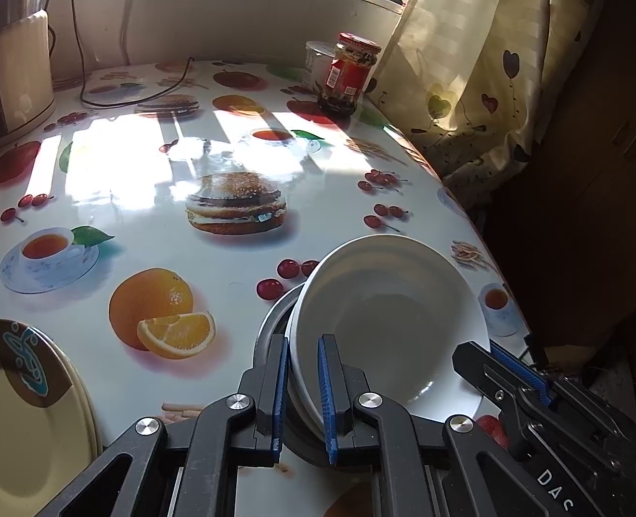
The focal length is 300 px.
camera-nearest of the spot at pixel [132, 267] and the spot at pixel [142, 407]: The spot at pixel [142, 407].
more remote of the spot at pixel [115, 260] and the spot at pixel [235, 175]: The spot at pixel [235, 175].
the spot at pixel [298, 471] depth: 151 millimetres.
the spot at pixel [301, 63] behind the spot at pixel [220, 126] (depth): 223 millimetres.
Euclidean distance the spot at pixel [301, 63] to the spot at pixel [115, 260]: 575 millimetres.
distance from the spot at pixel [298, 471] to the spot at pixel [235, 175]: 265 millimetres.
